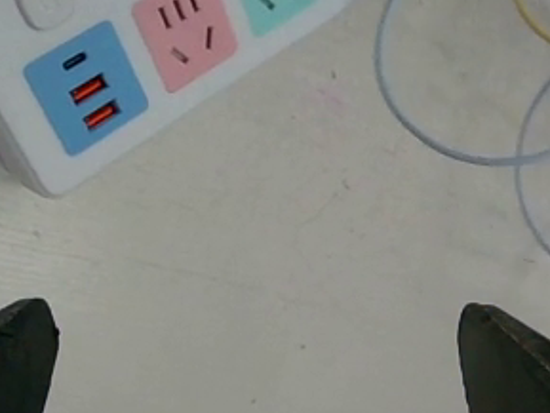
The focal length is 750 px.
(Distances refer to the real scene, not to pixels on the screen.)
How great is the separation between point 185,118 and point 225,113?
0.065 feet

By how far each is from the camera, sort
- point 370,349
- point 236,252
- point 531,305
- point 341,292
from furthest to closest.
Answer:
point 531,305 > point 370,349 > point 341,292 > point 236,252

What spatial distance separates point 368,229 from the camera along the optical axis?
39.6 centimetres

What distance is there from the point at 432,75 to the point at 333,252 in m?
0.107

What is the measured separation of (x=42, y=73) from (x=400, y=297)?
0.260 m

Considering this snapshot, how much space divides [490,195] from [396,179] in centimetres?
8.8

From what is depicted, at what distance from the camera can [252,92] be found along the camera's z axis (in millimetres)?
326

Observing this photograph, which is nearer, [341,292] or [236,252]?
[236,252]

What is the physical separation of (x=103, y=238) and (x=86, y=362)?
54 millimetres

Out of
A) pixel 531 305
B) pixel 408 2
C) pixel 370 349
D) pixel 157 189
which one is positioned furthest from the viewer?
pixel 531 305

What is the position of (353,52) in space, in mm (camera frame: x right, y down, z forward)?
(37, -73, 356)

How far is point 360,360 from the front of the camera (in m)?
0.423

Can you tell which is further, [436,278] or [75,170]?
[436,278]

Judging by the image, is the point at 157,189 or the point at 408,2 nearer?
the point at 157,189

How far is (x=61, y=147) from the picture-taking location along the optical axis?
246 mm

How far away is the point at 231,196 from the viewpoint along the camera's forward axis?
0.335 m

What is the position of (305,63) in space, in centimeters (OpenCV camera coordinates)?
(1.4, -6.4, 34.0)

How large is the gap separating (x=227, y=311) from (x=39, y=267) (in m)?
0.098

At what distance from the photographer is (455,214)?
0.440 m

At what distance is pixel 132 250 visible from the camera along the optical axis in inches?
12.22

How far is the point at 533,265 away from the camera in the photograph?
20.12 inches

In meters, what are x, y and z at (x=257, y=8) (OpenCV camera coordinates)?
(-0.006, -0.073, 0.280)

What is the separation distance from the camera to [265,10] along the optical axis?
28.2 cm
